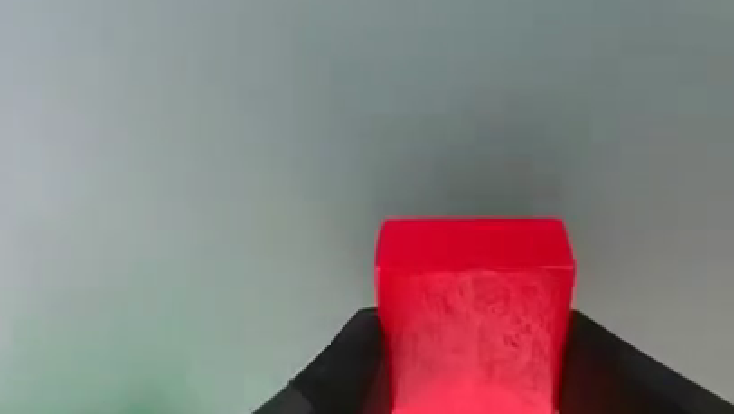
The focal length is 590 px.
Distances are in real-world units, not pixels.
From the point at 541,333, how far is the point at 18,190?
0.10 meters

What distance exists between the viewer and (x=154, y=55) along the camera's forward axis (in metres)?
0.10

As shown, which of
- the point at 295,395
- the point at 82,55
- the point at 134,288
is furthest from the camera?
the point at 134,288

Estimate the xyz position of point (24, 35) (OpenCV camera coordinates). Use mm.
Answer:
(-53, -26, 97)

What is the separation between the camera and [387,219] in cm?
10.0

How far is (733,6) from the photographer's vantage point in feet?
0.27

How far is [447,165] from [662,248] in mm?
44

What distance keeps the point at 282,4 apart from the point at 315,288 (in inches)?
2.13

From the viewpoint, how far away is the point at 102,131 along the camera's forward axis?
0.10 metres

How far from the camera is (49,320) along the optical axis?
0.13 meters

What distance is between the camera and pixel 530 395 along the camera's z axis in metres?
0.10

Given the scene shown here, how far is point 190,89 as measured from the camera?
0.323 ft

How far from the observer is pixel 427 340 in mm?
94

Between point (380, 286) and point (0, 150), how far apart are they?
7.2 centimetres

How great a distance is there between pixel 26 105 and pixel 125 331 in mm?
51

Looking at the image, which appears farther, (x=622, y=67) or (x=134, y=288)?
(x=134, y=288)

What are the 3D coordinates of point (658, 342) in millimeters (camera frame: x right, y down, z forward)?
(62, 29, 117)

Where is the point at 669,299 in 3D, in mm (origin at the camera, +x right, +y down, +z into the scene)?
(60, 18, 111)

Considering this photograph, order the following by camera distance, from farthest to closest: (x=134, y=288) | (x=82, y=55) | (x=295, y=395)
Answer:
1. (x=134, y=288)
2. (x=82, y=55)
3. (x=295, y=395)

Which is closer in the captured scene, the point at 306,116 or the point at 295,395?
the point at 295,395

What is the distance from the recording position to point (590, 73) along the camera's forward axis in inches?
3.52

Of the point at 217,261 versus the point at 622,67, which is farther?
the point at 217,261
